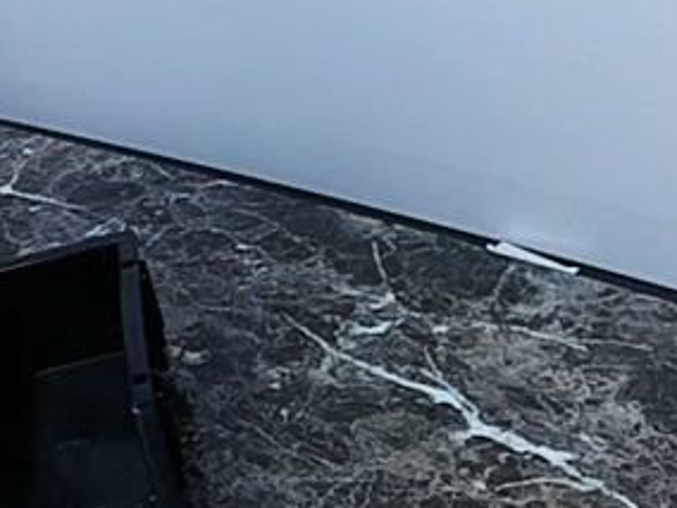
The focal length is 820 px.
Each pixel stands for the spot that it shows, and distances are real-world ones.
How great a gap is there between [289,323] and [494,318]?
122 mm

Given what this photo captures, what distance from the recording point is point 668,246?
496mm

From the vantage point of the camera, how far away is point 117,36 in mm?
675

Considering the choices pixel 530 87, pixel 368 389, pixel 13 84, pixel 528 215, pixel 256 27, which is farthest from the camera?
pixel 13 84

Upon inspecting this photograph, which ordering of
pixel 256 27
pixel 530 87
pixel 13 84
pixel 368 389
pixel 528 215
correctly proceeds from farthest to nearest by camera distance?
pixel 13 84 > pixel 256 27 > pixel 528 215 > pixel 530 87 > pixel 368 389

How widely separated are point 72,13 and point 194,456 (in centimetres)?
45.6

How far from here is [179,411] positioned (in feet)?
1.433

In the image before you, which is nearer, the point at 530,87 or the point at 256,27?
the point at 530,87

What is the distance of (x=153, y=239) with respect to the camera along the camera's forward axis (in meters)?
0.579

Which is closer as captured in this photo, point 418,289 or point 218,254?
point 418,289

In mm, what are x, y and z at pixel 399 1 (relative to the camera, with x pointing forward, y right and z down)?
(512, 37, -164)

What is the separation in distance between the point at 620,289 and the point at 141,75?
0.435m

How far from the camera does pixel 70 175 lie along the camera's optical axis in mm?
679

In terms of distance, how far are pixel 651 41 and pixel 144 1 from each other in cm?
40.1

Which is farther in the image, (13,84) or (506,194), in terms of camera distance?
(13,84)

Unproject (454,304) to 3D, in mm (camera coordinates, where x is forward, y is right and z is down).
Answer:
(488, 70, 30)

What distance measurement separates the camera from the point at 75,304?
443 mm

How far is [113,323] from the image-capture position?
45.3cm

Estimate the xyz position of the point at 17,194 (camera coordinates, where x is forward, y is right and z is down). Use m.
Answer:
(0.664, -0.274, -0.053)

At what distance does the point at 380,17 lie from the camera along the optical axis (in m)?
0.525

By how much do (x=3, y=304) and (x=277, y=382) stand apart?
0.161 m

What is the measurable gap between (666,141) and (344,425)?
0.826ft

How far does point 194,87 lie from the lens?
2.148 ft
